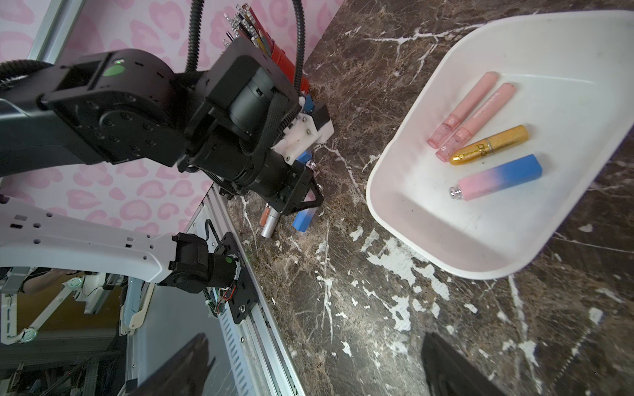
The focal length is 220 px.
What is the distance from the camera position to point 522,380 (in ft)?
0.647

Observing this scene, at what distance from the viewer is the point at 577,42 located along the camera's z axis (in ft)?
0.691

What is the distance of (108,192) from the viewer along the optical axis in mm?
577

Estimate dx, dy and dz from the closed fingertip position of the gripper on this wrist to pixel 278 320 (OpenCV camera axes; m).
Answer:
(-0.062, 0.148, 0.292)

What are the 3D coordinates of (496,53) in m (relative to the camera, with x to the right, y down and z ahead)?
(0.217, -0.160, 0.264)

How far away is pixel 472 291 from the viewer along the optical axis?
237 mm

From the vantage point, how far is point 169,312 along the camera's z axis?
626 millimetres

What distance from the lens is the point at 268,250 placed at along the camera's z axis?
0.455 m

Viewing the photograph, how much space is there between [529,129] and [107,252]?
0.542 meters

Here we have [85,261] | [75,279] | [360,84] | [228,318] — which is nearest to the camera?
[85,261]

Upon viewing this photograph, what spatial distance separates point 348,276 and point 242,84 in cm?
26.8

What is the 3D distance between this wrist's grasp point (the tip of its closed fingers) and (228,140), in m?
0.184

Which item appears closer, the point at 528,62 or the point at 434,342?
the point at 434,342

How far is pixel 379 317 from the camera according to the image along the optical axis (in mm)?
287

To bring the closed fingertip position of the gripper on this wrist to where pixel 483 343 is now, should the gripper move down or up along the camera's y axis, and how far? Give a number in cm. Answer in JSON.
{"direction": "down", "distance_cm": 8.4}

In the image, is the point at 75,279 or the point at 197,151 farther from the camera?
the point at 75,279

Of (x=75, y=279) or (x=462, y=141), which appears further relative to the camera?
(x=75, y=279)

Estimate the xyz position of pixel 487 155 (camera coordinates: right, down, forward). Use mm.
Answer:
(199, -46, 256)

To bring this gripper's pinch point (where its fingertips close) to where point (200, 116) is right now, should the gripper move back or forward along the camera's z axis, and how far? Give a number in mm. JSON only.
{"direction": "forward", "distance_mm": 93}

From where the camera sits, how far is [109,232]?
31.7cm

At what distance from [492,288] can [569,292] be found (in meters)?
0.054

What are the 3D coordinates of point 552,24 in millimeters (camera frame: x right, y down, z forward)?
(228, -155, 212)

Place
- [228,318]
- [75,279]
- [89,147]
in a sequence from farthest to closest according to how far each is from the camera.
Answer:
[75,279] > [228,318] > [89,147]

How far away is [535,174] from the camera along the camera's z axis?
0.217 m

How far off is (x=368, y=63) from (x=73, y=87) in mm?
432

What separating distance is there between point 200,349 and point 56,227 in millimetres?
333

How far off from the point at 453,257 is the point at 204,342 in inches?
10.20
